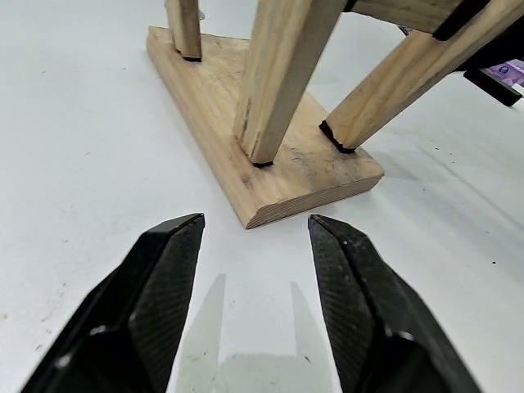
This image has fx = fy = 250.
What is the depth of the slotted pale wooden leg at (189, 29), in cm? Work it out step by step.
Physical size ≈ 2.3 cm
Opposite edges: (172, 30), (199, 29)
Apparent size = √((199 − 172)² + (30 − 29)²) = 27 px
Depth = focal length × physical size / apparent size = 250 × 2.3 / 27 = 21.3 cm
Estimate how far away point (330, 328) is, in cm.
7.7
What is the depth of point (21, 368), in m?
0.096
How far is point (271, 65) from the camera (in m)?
0.120
